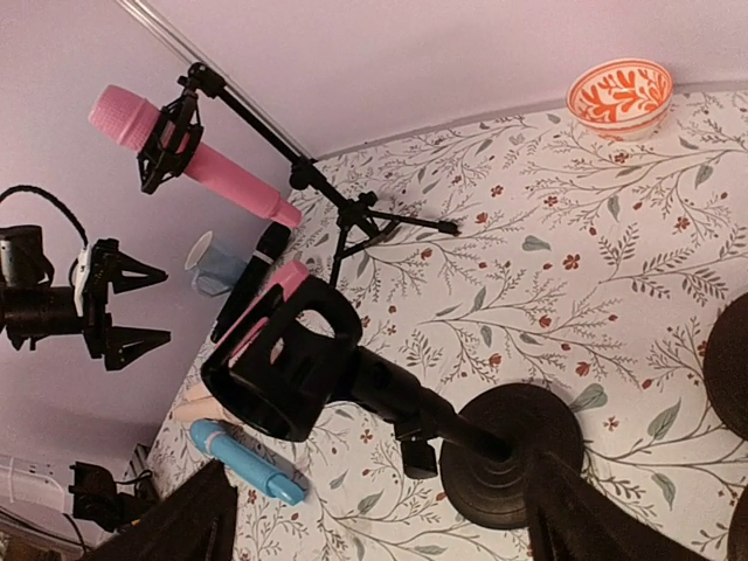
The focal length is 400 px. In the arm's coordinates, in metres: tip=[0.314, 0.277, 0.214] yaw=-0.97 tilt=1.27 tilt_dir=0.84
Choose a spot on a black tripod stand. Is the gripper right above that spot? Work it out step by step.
Black tripod stand: pixel (357, 213)
Going straight down, the gripper lands at: (566, 519)
Gap right in the image ≈ -0.126 m
Gap up in the image ≈ 0.342 m
Image right, in the arm's axes = (cos(yaw), sin(yaw)) = (cos(-0.97), sin(-0.97)) = (0.565, -0.825)
Image up, in the arm's axes = (-sin(yaw), cos(yaw)) = (0.825, 0.565)
Move = gap right * image right + gap up * image up = -0.126 * (0.565, -0.825) + 0.342 * (0.825, 0.565) = (0.211, 0.297) m
Goal = tip + move = (0.314, 0.277) + (0.211, 0.297) = (0.525, 0.574) m
Length of the move = sqrt(0.211^2 + 0.297^2) = 0.364 m
Lined up (within 0.02 m)? 0.364 >= 0.02, so no
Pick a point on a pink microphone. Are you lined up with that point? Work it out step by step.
Pink microphone: pixel (123, 116)
Going straight down, the gripper lands at: (566, 519)
Gap right in the image ≈ -0.155 m
Gap up in the image ≈ 0.247 m
Image right, in the arm's axes = (cos(yaw), sin(yaw)) = (cos(-0.97), sin(-0.97)) = (0.565, -0.825)
Image up, in the arm's axes = (-sin(yaw), cos(yaw)) = (0.825, 0.565)
Move = gap right * image right + gap up * image up = -0.155 * (0.565, -0.825) + 0.247 * (0.825, 0.565) = (0.116, 0.267) m
Goal = tip + move = (0.314, 0.277) + (0.116, 0.267) = (0.430, 0.544) m
Length of the move = sqrt(0.116^2 + 0.267^2) = 0.291 m
Lined up (within 0.02 m)? 0.291 >= 0.02, so no
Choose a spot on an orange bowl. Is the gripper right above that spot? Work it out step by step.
Orange bowl: pixel (620, 98)
Going straight down, the gripper lands at: (566, 519)
Gap right in the image ≈ 0.202 m
Gap up in the image ≈ 0.351 m
Image right, in the arm's axes = (cos(yaw), sin(yaw)) = (cos(-0.97), sin(-0.97)) = (0.565, -0.825)
Image up, in the arm's axes = (-sin(yaw), cos(yaw)) = (0.825, 0.565)
Move = gap right * image right + gap up * image up = 0.202 * (0.565, -0.825) + 0.351 * (0.825, 0.565) = (0.404, 0.032) m
Goal = tip + move = (0.314, 0.277) + (0.404, 0.032) = (0.718, 0.309) m
Length of the move = sqrt(0.404^2 + 0.032^2) = 0.405 m
Lined up (within 0.02 m)? 0.405 >= 0.02, so no
